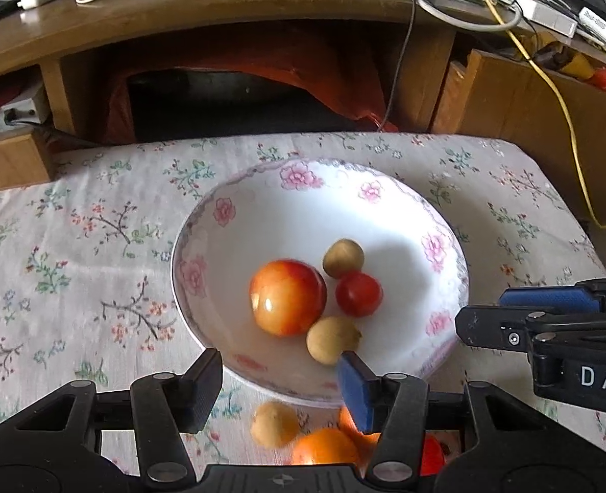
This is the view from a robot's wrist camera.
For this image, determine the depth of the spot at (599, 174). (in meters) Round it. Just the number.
0.44
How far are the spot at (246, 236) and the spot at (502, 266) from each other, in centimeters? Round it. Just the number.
20
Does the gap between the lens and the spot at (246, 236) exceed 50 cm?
No
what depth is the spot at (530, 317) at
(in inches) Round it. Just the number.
5
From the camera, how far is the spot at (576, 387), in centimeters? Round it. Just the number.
9
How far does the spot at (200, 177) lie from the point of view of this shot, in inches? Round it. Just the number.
13
